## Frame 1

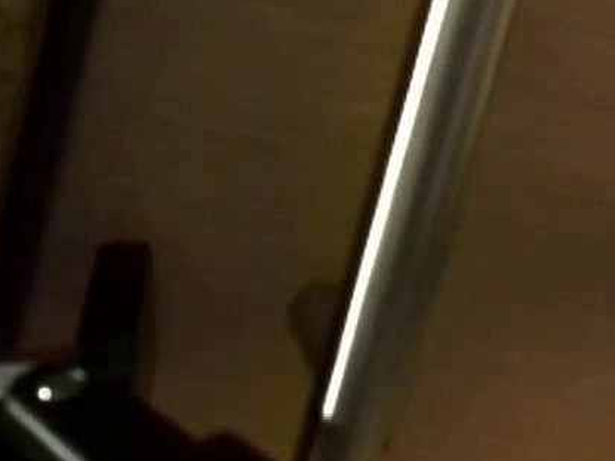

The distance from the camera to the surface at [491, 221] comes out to 0.166 m.
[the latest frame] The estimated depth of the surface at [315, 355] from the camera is 0.163 m.
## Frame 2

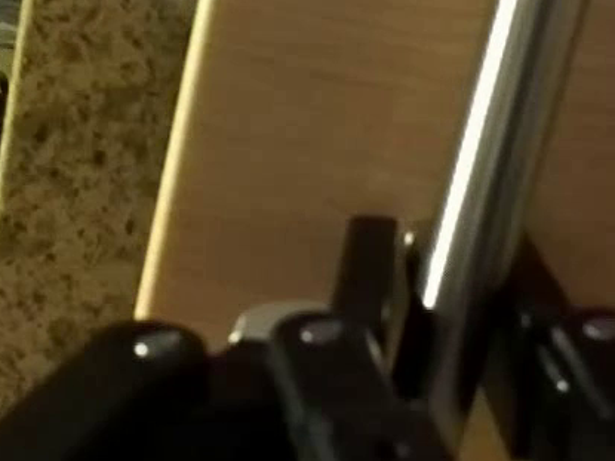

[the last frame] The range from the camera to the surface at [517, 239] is 0.144 m.
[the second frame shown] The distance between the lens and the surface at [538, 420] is 0.136 m.
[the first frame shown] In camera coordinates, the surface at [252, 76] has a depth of 0.155 m.
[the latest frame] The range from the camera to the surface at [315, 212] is 0.164 m.
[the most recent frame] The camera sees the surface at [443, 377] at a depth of 0.121 m.
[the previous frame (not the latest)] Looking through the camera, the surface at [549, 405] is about 0.175 m away.
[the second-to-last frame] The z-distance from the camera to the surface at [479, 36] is 0.127 m.
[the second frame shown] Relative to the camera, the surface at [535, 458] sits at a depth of 0.140 m.
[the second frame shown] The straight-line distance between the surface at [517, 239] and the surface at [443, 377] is 0.031 m.
